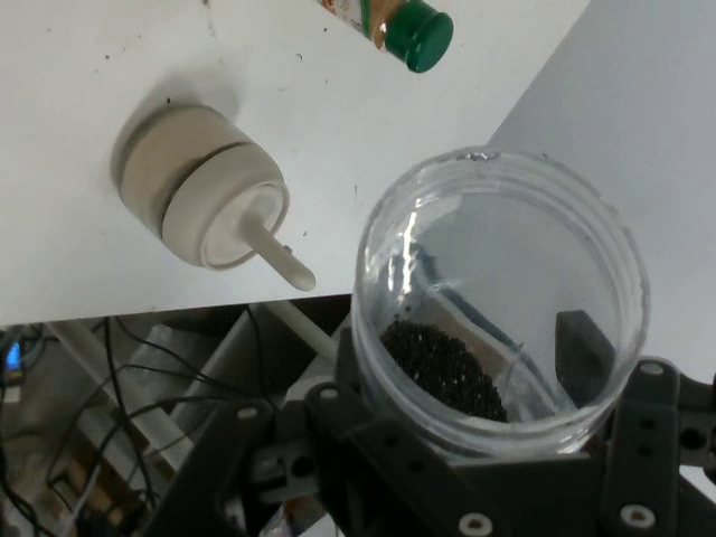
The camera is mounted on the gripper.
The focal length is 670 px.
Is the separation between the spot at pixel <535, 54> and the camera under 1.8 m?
yes
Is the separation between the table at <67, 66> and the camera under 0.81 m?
yes
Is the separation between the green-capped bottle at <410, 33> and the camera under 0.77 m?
yes
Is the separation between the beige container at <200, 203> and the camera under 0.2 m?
no
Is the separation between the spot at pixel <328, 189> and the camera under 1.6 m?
yes
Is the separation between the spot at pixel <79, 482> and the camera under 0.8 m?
no
